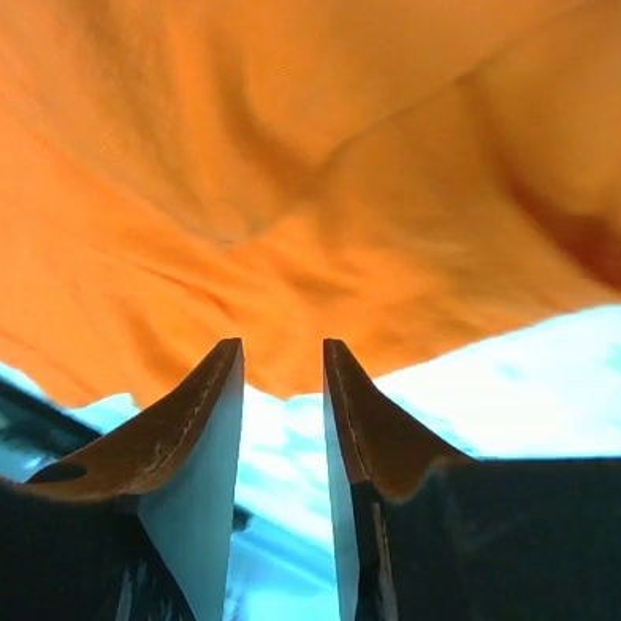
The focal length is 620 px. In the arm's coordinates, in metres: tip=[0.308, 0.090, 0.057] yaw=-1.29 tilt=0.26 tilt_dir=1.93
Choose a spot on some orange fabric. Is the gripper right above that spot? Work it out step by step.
Orange fabric: pixel (409, 122)
Where the gripper would land: (317, 240)
Gap right in the image ≈ 0.020 m
Gap up in the image ≈ 0.044 m
Image right, in the arm's axes = (cos(yaw), sin(yaw)) = (cos(-1.29), sin(-1.29)) = (0.277, -0.961)
Image up, in the arm's axes = (-sin(yaw), cos(yaw)) = (0.961, 0.277)
Move = gap right × image right + gap up × image up = 0.020 × (0.277, -0.961) + 0.044 × (0.961, 0.277) = (0.048, -0.007) m
Goal = tip + move = (0.308, 0.090) + (0.048, -0.007) = (0.356, 0.083) m
Length of the move = √(0.048² + (-0.007)²) = 0.049 m
Lined up (within 0.02 m)? 0.049 ≥ 0.02, so no
